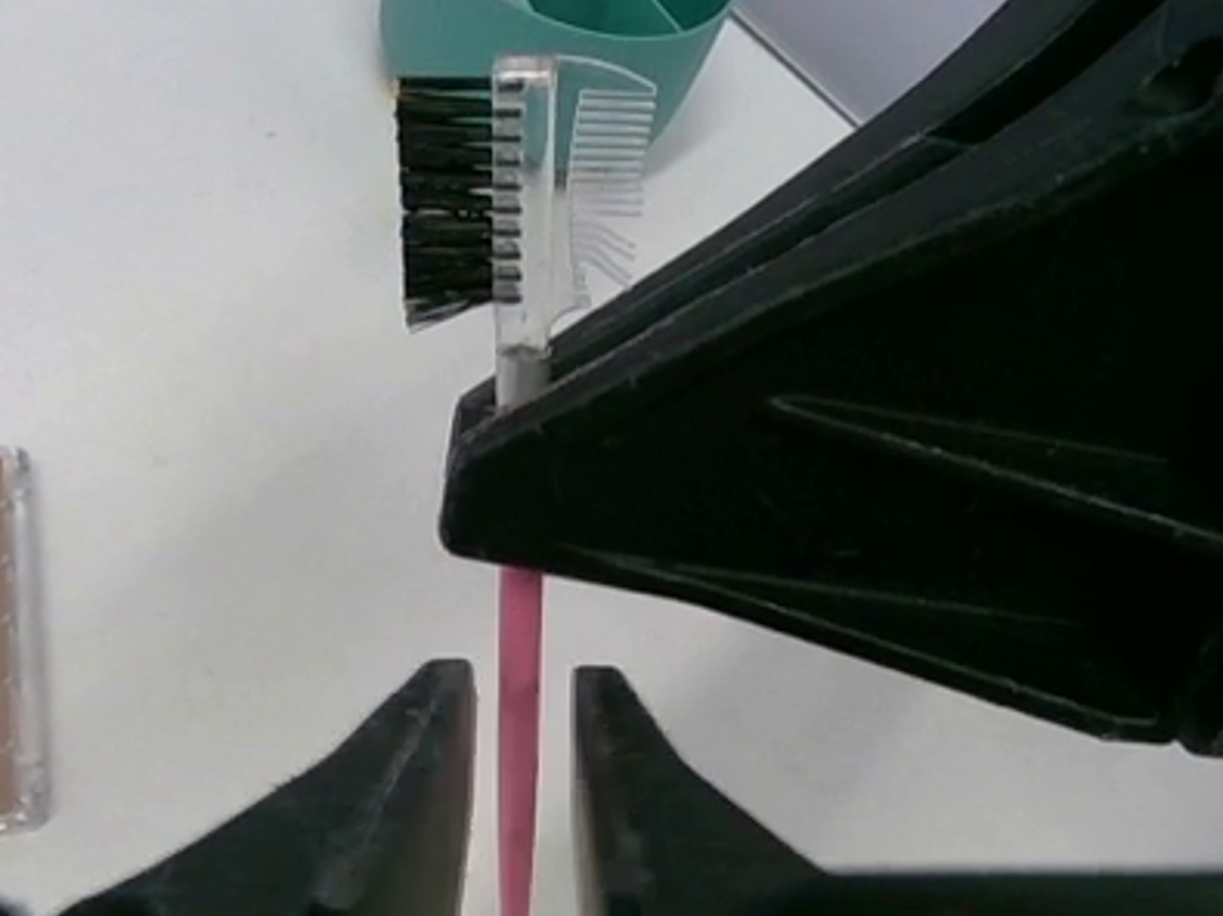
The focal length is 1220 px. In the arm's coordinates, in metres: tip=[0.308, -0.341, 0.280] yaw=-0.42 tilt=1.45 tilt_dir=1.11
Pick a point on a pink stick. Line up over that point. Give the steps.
Pink stick: at (521, 778)
Where the gripper would land: (522, 689)
Gap right in the picture ≈ 0.005 m
Gap up in the picture ≈ -0.006 m
Picture right, in the arm's axes = (cos(yaw), sin(yaw)) = (cos(-0.42), sin(-0.42)) = (0.913, -0.408)
Picture up, in the arm's axes = (-sin(yaw), cos(yaw)) = (0.408, 0.913)
Move = gap right × picture right + gap up × picture up = 0.005 × (0.913, -0.408) + (-0.006) × (0.408, 0.913) = (0.002, -0.008) m
Target = tip + move = (0.308, -0.341) + (0.002, -0.008) = (0.310, -0.349) m
Distance to move = √(0.002² + (-0.008)²) = 0.008 m
Lined up already (within 0.02 m)? 0.008 < 0.02, so yes
